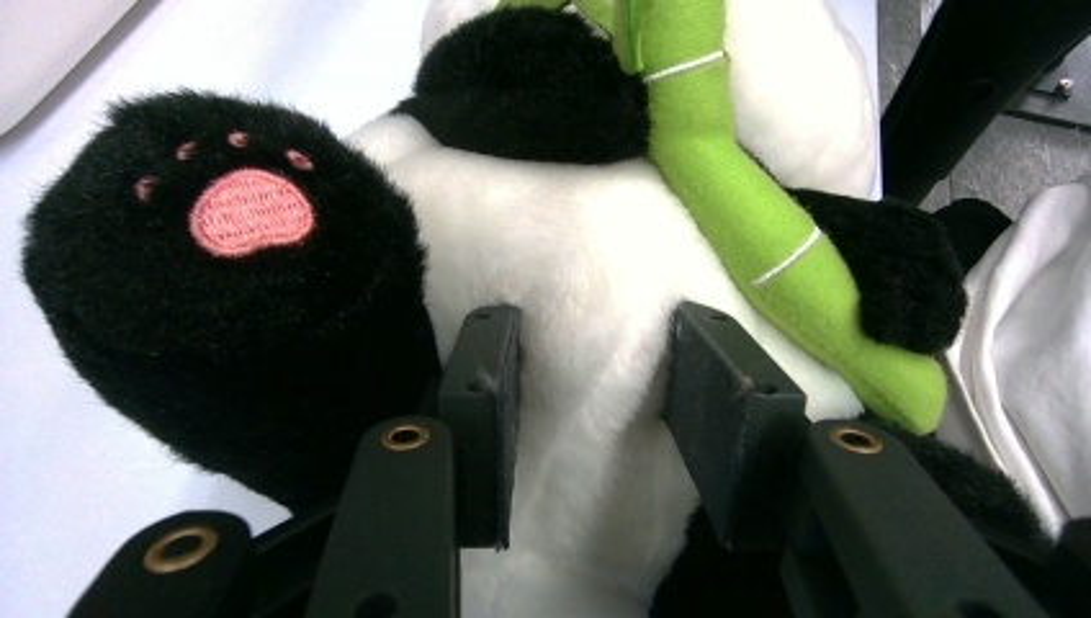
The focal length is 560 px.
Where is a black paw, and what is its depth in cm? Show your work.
Location: (891, 243)
Endpoints: (863, 202), (938, 348)
Size in pixels = sqrt((938 - 863)**2 + (348 - 202)**2) = 164 px
True size ~ 3.3 cm
Depth = focal length * true size / size in pixels = 560 * 3.3 / 164 = 11.3 cm
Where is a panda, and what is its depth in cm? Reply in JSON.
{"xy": [510, 142], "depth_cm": 12.6}
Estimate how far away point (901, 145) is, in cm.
45.3
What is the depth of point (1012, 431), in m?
0.246
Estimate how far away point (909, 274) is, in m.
0.109
